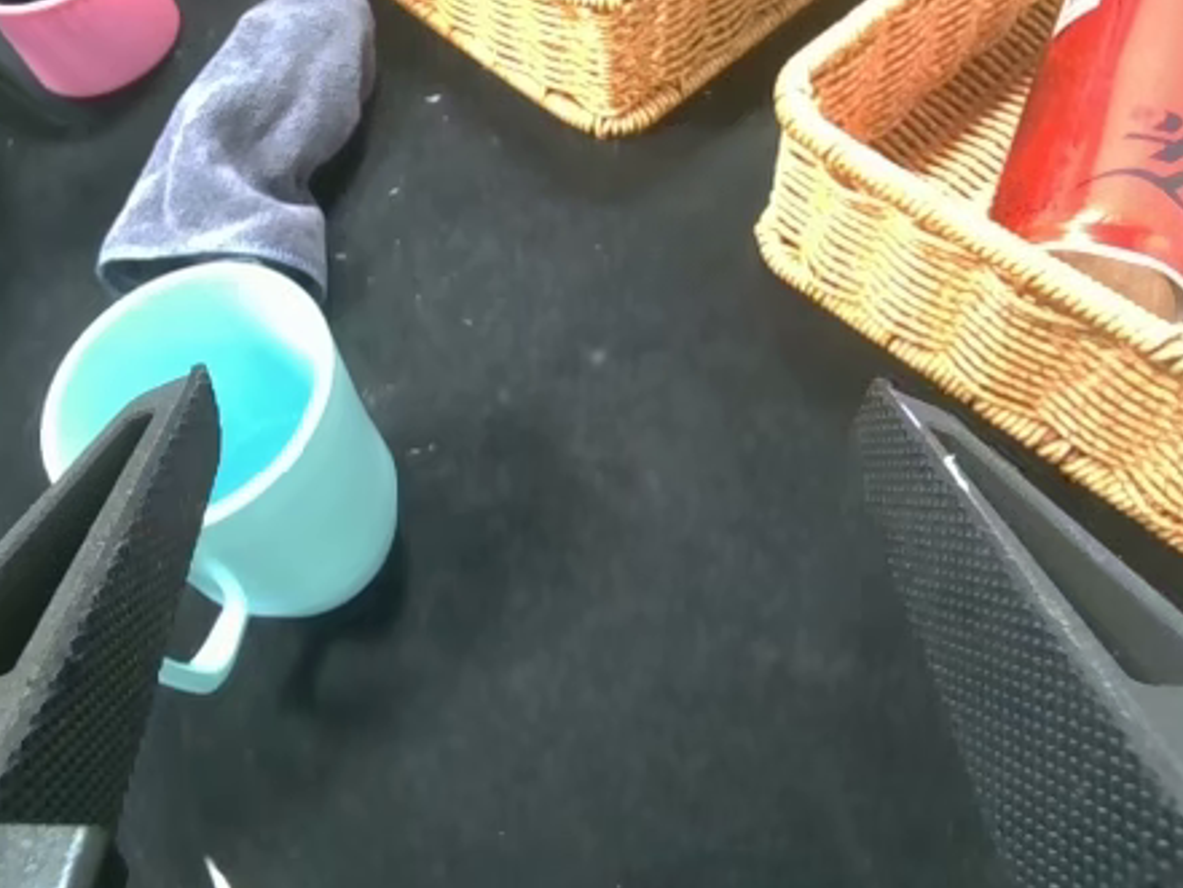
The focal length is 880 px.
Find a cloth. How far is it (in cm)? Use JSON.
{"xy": [264, 122], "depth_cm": 34.6}
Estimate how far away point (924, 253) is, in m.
0.25
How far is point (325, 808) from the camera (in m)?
0.26
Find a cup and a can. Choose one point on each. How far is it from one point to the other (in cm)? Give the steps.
Cup: pixel (89, 36), depth ≈ 41.4 cm
Can: pixel (1114, 175), depth ≈ 23.7 cm
Gap across the image ≈ 37.9 cm
Depth gap = 41.4 - 23.7 = 17.7 cm
Straight-line distance = sqrt(gap across the image^2 + depth gap^2) = sqrt(37.9^2 + 17.7^2) = 41.8 cm
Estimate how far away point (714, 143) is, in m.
0.35
